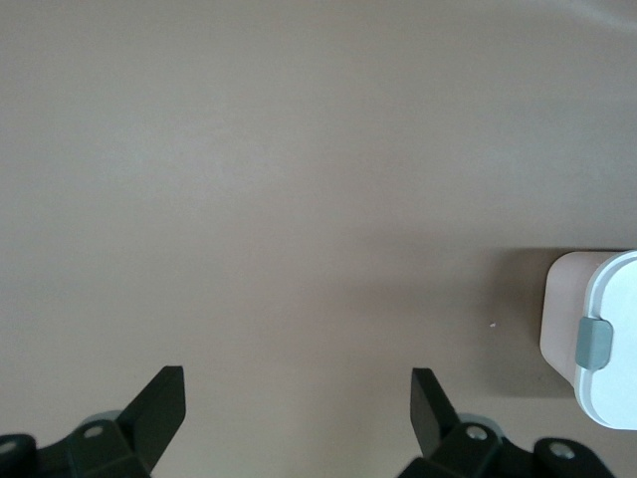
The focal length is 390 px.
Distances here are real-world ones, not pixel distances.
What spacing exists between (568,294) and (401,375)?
0.935 feet

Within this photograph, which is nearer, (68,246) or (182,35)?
(182,35)

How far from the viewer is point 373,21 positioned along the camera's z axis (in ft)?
1.898

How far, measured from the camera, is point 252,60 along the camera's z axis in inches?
22.99

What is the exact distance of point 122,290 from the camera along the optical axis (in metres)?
0.627

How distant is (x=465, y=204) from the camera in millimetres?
615

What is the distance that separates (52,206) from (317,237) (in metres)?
0.424

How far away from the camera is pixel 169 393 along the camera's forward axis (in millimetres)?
137

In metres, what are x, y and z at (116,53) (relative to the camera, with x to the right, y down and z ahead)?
(-0.311, -0.288, 0.580)

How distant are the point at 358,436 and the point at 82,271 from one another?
1.771 feet

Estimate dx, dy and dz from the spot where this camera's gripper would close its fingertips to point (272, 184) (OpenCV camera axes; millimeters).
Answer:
(-68, -154, 444)

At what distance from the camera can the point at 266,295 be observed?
63.1 cm

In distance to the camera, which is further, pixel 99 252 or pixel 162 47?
pixel 99 252

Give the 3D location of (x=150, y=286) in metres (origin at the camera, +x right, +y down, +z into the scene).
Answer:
(-0.279, 0.070, 0.627)

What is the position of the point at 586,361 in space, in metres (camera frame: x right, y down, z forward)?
(0.336, 0.151, 0.485)

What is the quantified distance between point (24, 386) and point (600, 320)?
87.8cm

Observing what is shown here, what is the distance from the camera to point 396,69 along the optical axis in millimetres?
588

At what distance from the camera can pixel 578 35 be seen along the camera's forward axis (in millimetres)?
584

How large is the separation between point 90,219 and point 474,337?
656 mm

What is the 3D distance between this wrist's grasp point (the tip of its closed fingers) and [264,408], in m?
0.546

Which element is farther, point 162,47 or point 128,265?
point 128,265

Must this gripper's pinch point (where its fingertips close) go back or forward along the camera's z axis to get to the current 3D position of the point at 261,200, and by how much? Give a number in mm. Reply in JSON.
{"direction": "forward", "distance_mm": 447}

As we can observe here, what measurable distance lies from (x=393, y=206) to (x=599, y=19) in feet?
1.370

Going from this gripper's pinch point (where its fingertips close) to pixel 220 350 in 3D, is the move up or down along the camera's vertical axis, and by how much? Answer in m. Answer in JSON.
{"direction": "down", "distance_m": 0.116}

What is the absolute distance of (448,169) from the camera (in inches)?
23.94
